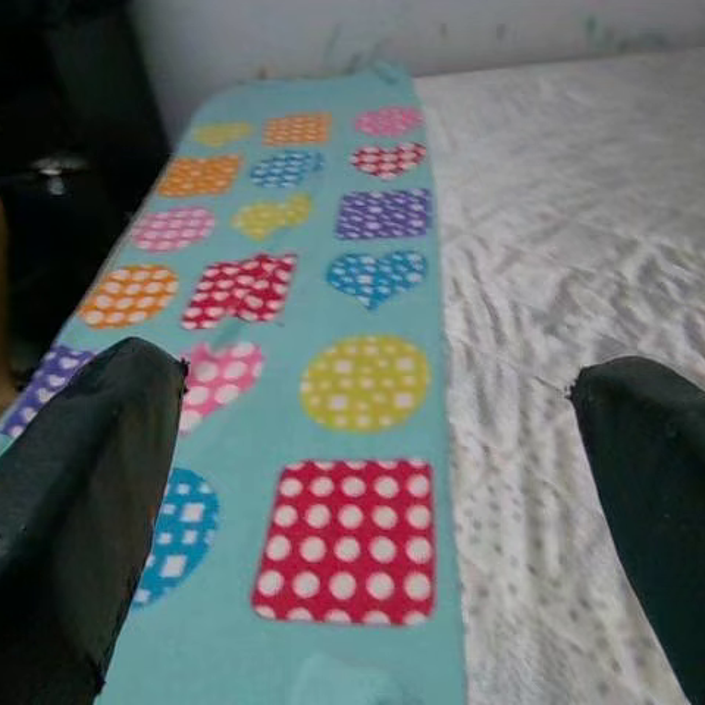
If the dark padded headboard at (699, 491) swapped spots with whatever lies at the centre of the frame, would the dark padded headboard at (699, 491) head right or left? left
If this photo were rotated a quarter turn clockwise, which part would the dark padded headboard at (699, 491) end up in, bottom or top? bottom
